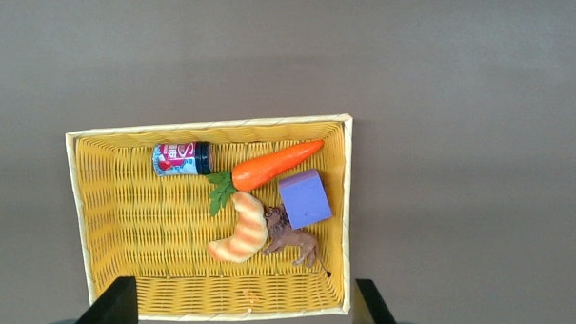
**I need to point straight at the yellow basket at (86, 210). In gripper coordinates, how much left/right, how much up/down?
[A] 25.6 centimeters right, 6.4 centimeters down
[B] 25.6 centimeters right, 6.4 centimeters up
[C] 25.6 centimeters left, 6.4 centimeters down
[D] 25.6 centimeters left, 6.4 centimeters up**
C

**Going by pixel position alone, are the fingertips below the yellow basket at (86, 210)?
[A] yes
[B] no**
A

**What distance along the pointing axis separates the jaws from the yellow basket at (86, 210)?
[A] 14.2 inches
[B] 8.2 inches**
A

